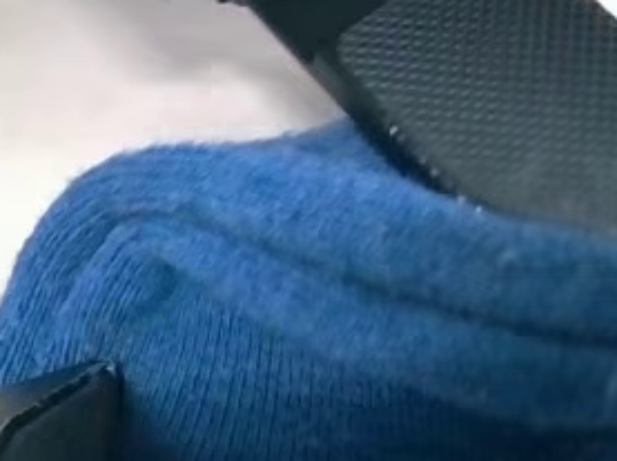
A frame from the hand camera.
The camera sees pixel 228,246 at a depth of 0.090 m.
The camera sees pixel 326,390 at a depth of 0.090 m.
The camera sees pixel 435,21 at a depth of 0.109 m.
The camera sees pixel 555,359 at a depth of 0.070 m.
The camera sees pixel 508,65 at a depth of 0.105 m.
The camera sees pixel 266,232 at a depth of 0.085 m.
